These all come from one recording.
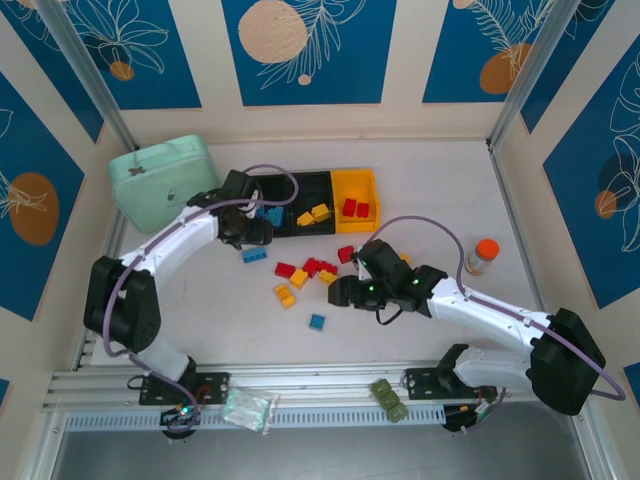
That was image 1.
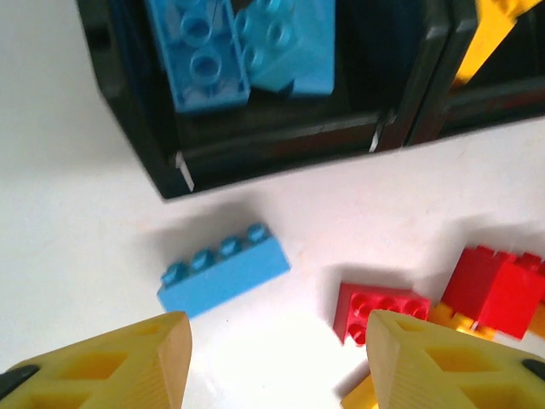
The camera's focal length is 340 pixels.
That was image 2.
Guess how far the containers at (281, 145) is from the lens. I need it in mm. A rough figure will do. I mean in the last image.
~149 millimetres.

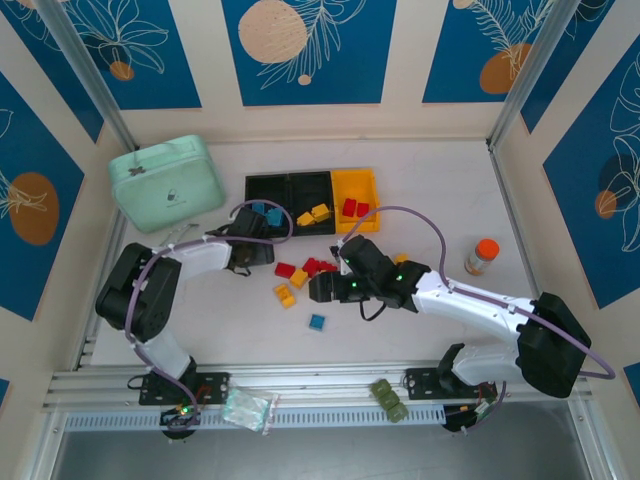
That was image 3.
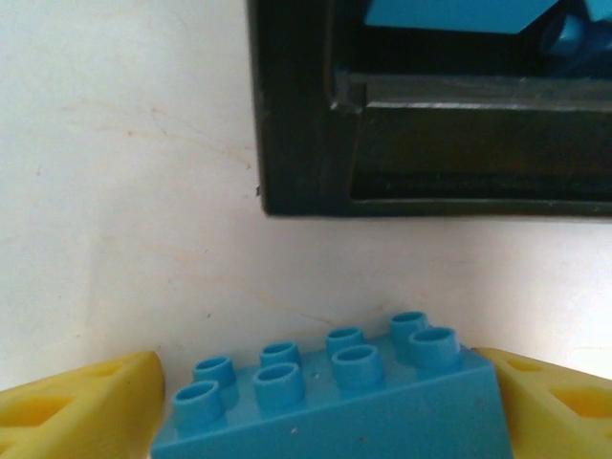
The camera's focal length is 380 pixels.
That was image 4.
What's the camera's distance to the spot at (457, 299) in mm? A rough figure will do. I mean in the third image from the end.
~198 millimetres.

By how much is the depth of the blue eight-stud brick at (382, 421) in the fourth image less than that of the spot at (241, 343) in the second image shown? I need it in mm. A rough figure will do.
132 millimetres.

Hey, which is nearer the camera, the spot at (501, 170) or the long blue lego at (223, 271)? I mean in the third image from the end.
The long blue lego at (223, 271).

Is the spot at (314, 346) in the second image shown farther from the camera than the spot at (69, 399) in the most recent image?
Yes.

